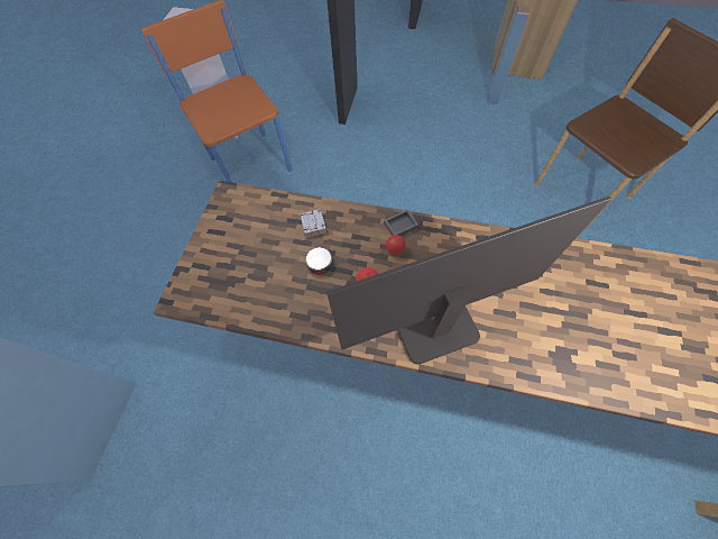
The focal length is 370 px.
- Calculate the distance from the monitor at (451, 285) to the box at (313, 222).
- approx. 59.5 cm
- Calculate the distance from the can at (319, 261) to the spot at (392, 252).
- approx. 23.5 cm
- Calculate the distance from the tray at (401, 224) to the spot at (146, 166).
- approx. 204.7 cm
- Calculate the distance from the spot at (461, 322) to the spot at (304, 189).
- approx. 156.8 cm
